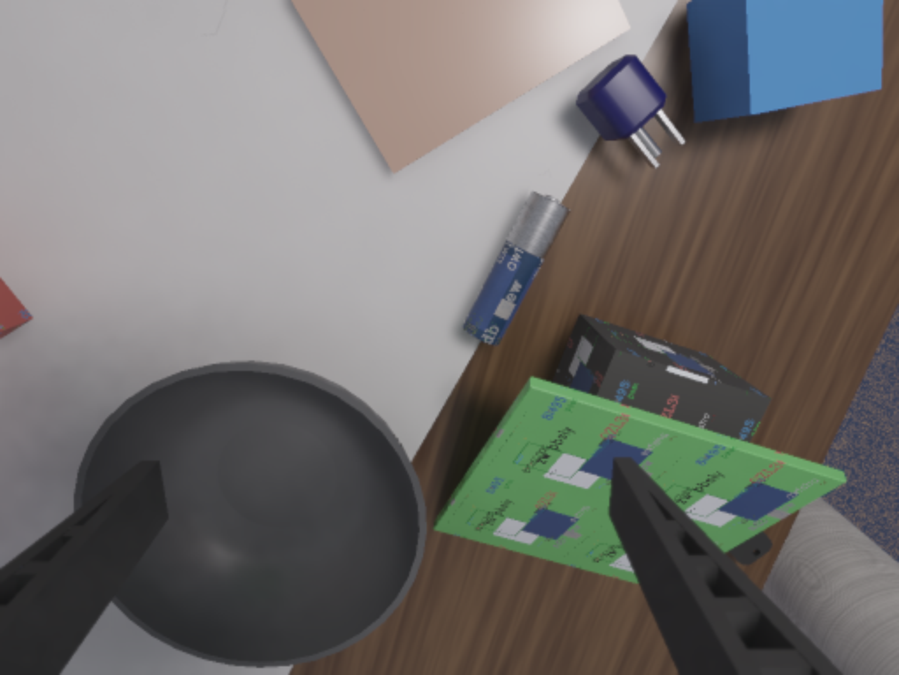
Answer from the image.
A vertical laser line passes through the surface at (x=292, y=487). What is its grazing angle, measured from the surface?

90 degrees

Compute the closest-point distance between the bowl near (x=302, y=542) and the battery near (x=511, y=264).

5.1cm

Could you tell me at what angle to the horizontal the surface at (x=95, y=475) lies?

75 degrees

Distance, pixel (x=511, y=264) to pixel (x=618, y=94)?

7.5cm

